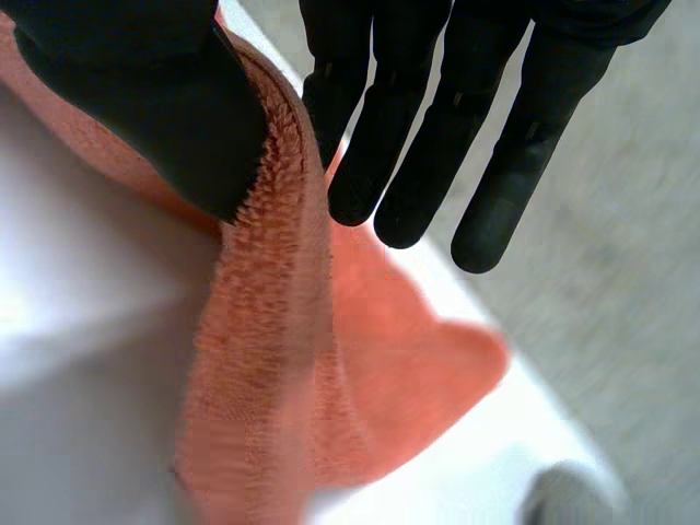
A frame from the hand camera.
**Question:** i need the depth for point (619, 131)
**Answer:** Somewhere near 19.6 inches.

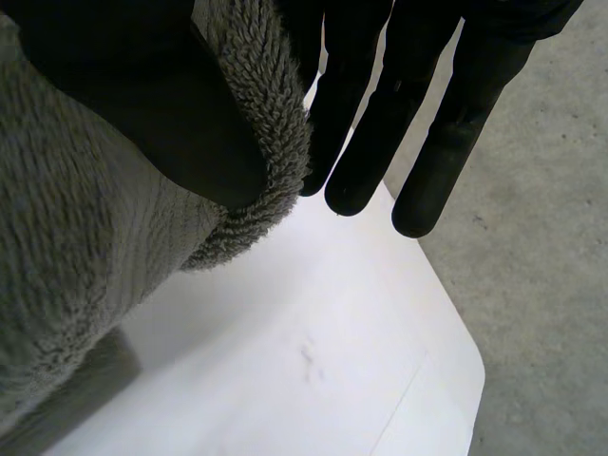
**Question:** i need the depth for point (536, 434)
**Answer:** Somewhere near 24.8 inches.

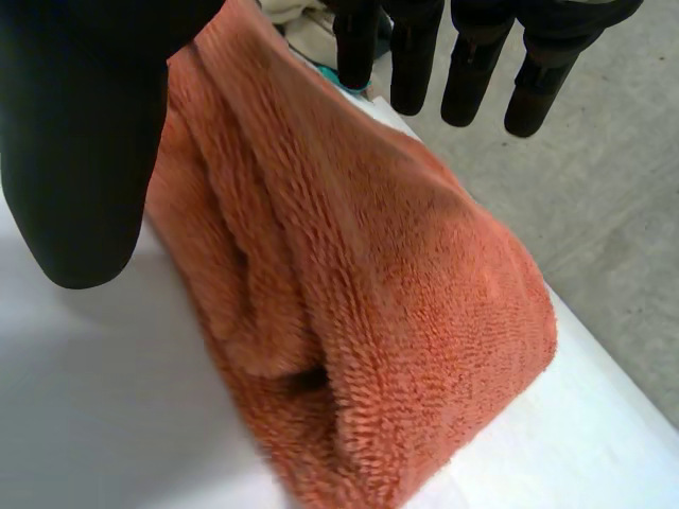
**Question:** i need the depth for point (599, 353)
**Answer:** Somewhere near 20.8 inches.

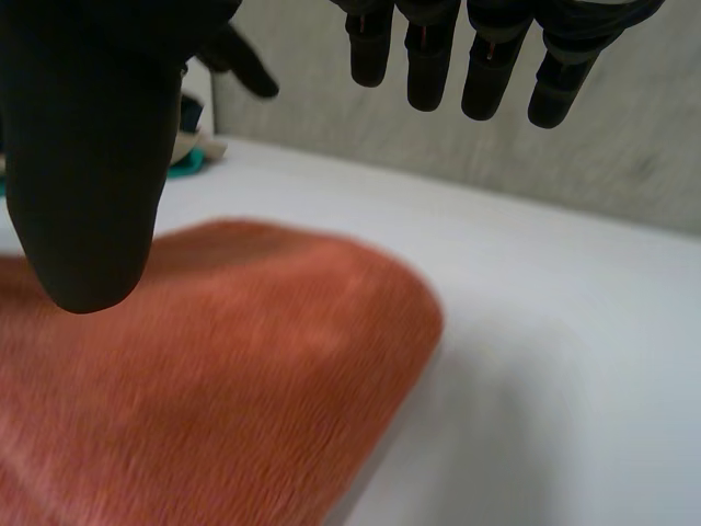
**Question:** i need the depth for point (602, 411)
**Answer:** Somewhere near 8.8 inches.

